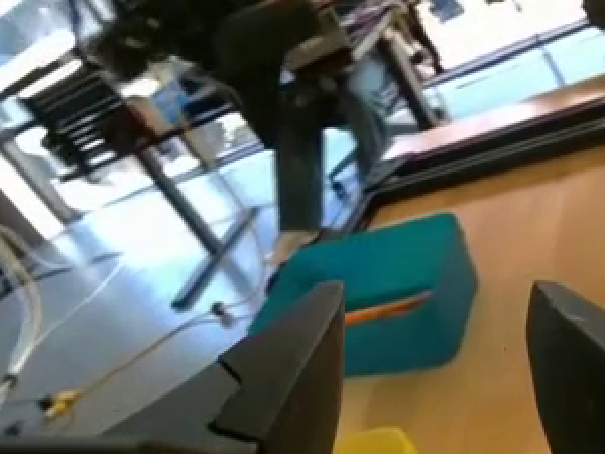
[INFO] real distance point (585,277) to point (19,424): 313 cm
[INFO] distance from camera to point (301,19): 38 cm
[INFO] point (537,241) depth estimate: 58 cm
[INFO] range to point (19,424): 313 cm
